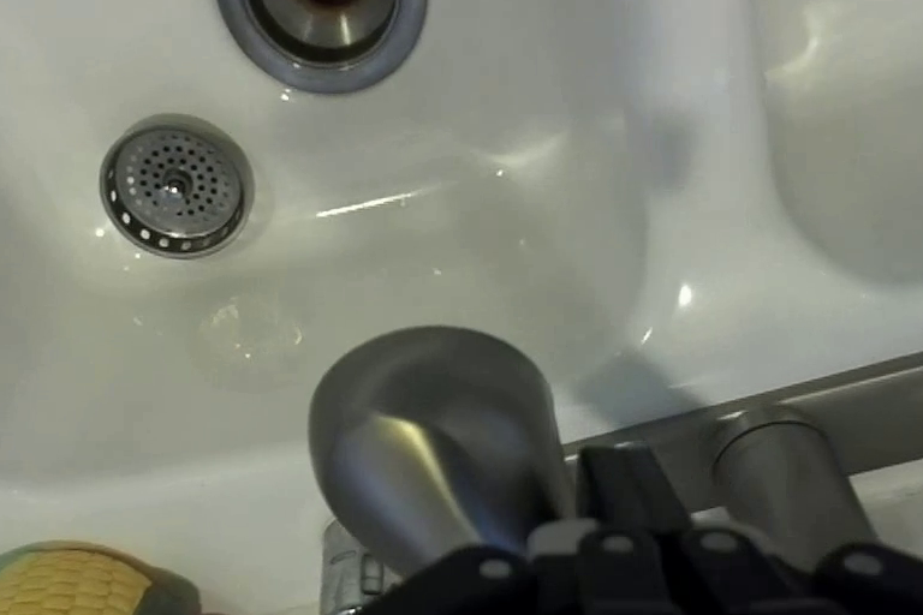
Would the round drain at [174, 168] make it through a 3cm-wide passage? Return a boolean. False
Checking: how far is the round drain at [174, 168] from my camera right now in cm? About 52.4cm.
